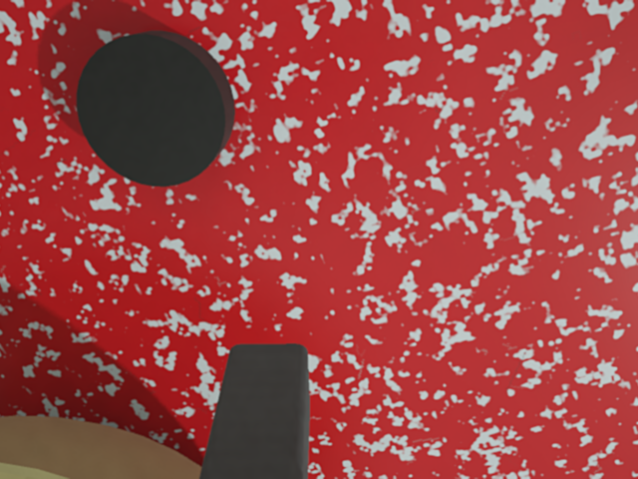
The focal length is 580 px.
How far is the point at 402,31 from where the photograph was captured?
146 millimetres

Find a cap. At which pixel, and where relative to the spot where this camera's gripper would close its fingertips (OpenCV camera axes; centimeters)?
[156, 107], offset (-0.8, -5.3, 6.5)

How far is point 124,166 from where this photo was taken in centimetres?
15.4

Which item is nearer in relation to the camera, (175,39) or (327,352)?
(175,39)

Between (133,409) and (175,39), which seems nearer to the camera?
(175,39)

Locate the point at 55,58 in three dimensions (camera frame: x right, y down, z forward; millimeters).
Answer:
(-71, -49, 156)

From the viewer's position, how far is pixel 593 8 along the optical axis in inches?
5.51

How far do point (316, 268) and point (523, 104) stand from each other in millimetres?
73

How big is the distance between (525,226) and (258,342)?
8.9cm

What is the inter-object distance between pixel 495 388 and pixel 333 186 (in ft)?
0.28

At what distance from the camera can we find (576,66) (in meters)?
0.15

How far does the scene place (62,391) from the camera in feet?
0.66

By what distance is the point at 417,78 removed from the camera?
150 mm

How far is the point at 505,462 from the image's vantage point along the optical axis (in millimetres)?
198

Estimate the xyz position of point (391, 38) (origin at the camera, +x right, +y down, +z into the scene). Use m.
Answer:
(0.018, -0.051, 0.147)

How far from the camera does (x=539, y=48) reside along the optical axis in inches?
5.69
